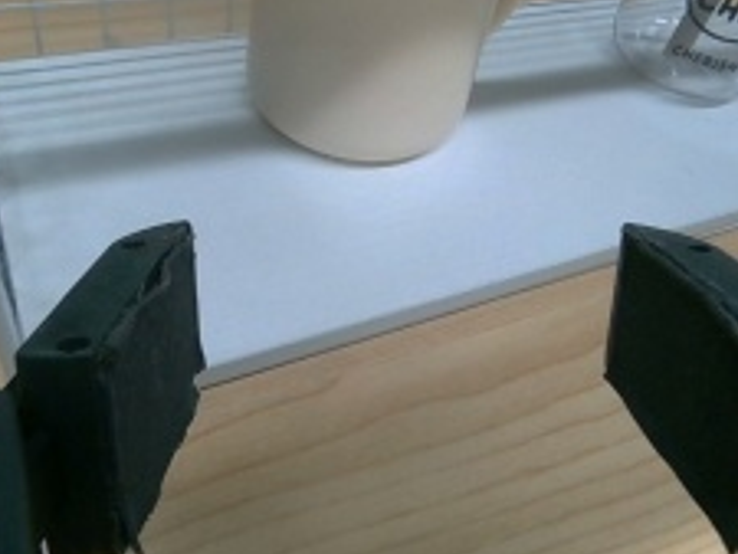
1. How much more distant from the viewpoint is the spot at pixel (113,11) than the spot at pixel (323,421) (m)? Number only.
0.10
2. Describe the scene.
Two dark gripper jaws reach in from the left and right over a light wood surface. Beyond them is a white board or shelf with a cream-colored pitcher or mug-like vessel and a clear container with lettering on it. Part of a wire grid shows at the top left.
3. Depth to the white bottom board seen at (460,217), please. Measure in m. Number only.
0.25
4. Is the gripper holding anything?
No, there is nothing between the gripper's jaws.
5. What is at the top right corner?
It is a clear glass or plastic container with dark lettering on it.
